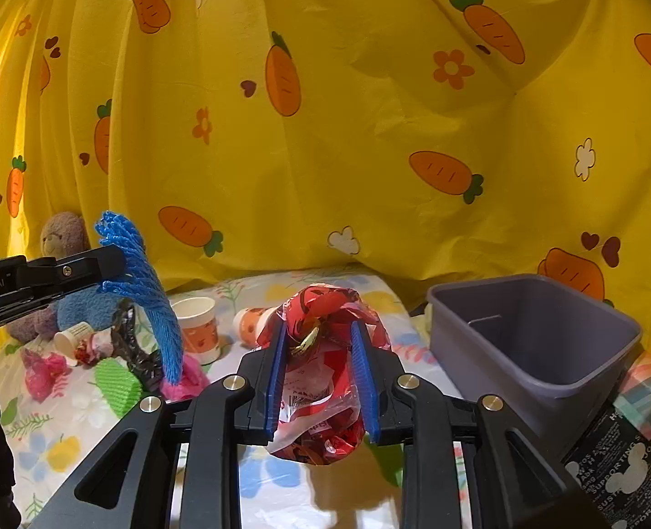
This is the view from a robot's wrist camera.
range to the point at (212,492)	4 centimeters
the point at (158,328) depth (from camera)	15 centimeters
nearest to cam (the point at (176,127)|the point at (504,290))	the point at (504,290)
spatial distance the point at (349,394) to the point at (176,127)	61 centimeters
